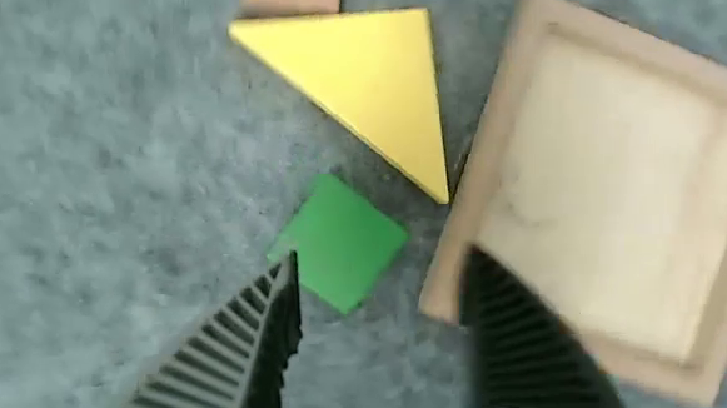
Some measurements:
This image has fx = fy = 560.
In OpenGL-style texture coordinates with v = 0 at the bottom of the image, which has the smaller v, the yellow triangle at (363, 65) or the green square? the green square
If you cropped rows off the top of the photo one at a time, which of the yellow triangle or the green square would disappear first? the yellow triangle
